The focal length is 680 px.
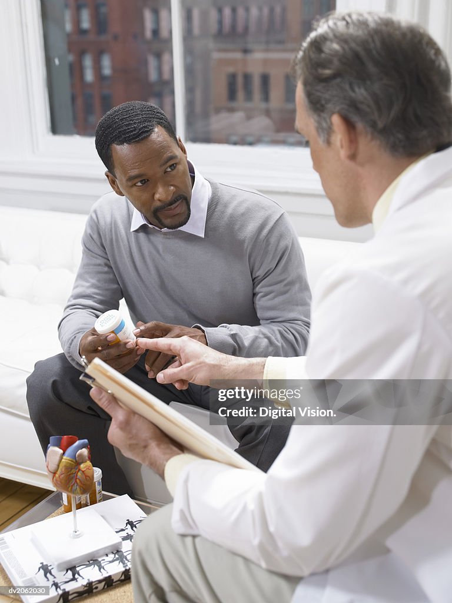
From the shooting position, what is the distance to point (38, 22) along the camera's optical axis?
295 centimetres

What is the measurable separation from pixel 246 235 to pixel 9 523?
1.06 meters

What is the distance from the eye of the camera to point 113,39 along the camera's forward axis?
3.00 meters

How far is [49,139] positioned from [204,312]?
65.4 inches

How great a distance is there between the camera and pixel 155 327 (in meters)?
1.61

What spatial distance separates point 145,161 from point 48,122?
166 centimetres

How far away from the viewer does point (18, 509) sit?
2.03 m

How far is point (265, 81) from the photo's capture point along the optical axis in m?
2.70

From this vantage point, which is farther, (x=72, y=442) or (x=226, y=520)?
(x=72, y=442)

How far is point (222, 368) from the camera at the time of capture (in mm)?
1411

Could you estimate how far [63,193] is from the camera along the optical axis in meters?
2.97

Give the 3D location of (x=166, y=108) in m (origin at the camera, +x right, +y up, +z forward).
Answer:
(-0.26, 0.84, 2.96)

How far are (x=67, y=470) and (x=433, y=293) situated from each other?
0.84 metres

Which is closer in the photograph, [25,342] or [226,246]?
[226,246]

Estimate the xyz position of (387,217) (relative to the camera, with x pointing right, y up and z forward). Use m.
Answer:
(0.21, 0.11, 0.87)

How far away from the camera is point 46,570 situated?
4.27ft

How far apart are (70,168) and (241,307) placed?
145cm

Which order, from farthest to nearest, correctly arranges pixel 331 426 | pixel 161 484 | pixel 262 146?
pixel 262 146
pixel 161 484
pixel 331 426

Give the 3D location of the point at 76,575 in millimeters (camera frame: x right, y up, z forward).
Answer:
(-285, -523, 1299)

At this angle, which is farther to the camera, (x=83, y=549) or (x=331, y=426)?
(x=83, y=549)

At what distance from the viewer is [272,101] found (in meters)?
2.73

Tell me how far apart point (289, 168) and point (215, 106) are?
1.69 feet

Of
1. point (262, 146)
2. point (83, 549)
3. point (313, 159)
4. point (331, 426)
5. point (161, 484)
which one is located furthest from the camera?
point (262, 146)
